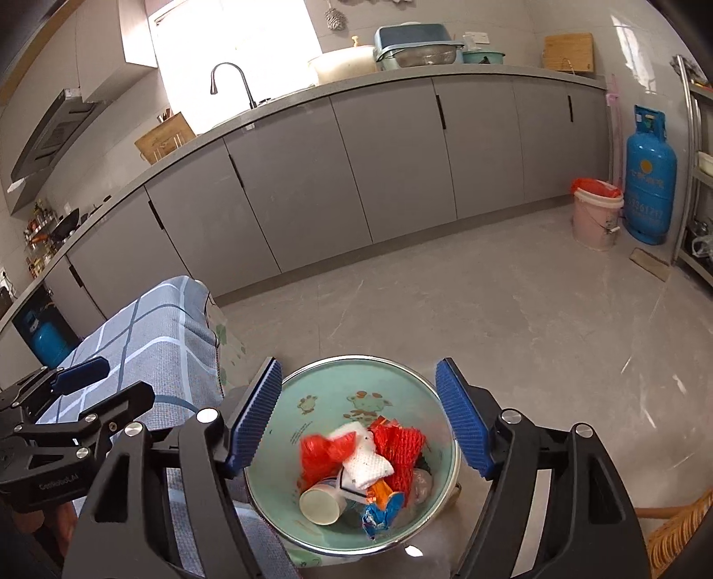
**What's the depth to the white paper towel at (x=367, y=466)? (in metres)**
Looks like 0.260 metres.

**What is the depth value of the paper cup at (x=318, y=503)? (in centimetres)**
The paper cup at (x=318, y=503) sits about 24.7 centimetres away.

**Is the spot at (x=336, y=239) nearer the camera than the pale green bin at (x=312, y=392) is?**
no

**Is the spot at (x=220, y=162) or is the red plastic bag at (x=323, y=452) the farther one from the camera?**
The more distant is the spot at (x=220, y=162).

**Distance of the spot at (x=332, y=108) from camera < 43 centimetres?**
no

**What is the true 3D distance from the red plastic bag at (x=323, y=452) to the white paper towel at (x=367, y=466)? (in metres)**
Just about 0.066 metres.

